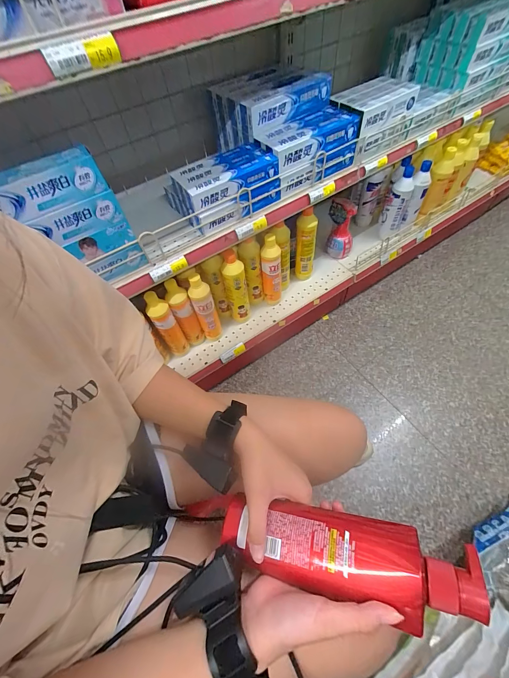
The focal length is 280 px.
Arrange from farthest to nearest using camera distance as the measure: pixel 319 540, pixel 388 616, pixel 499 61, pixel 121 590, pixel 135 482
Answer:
pixel 499 61 → pixel 135 482 → pixel 121 590 → pixel 319 540 → pixel 388 616

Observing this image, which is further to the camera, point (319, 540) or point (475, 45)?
point (475, 45)

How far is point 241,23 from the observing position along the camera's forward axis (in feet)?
1.241

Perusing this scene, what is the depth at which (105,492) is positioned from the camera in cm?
32.3

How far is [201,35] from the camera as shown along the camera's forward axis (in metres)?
0.376

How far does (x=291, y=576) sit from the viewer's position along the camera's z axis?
274mm

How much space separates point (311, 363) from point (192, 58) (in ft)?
2.894

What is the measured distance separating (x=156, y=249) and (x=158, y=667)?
0.598 meters

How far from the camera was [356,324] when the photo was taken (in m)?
1.064

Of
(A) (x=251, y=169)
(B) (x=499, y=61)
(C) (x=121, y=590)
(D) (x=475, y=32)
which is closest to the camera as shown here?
(C) (x=121, y=590)

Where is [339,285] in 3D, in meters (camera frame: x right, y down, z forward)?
(0.283, -0.177, 0.938)

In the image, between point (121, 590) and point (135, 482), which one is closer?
point (121, 590)

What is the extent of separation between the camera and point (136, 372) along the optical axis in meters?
0.366

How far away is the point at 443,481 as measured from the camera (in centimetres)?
77.5

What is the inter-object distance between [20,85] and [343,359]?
0.952 metres

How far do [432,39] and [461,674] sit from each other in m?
1.382

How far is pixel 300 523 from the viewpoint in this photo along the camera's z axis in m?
0.283

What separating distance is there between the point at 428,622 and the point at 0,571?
2.339 ft

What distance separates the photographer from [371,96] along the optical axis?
2.184 feet

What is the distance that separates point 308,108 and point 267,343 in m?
0.633

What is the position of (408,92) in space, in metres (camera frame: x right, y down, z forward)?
(0.371, -0.594, 0.677)

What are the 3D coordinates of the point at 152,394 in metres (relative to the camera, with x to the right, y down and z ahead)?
(-0.131, 0.071, 0.361)
